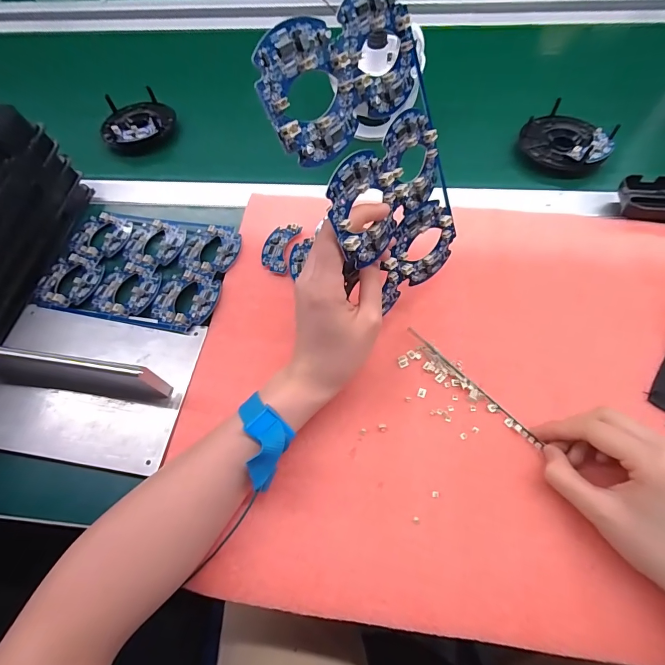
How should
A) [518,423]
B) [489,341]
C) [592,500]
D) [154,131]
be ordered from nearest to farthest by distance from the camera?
[592,500] < [518,423] < [489,341] < [154,131]

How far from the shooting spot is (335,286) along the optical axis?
23.6 centimetres

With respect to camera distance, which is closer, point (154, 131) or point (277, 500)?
point (277, 500)

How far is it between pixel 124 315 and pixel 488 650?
0.614 meters

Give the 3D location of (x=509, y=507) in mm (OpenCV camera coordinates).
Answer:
(131, 129, 270)

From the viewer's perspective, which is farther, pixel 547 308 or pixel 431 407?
pixel 547 308

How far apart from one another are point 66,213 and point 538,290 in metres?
0.534

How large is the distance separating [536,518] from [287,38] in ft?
1.117

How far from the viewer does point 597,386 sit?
0.317 meters

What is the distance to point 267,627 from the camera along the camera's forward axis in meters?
0.423

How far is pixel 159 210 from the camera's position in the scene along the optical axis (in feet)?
1.443

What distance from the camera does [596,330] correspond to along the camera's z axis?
34.5cm

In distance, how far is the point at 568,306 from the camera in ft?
1.186

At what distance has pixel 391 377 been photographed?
32.0 centimetres

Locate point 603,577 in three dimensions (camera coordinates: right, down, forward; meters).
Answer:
(0.181, 0.164, 0.244)

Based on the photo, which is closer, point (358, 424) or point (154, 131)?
point (358, 424)

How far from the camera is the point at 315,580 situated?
0.845 ft

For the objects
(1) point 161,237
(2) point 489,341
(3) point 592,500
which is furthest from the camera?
(1) point 161,237

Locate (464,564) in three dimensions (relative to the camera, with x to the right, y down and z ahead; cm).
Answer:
(9.4, 16.4, 25.8)

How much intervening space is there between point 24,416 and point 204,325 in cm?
17.3

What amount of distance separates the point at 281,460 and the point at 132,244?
29.8 centimetres

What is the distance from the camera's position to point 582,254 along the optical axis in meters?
0.386

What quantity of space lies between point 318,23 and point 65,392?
1.151 feet
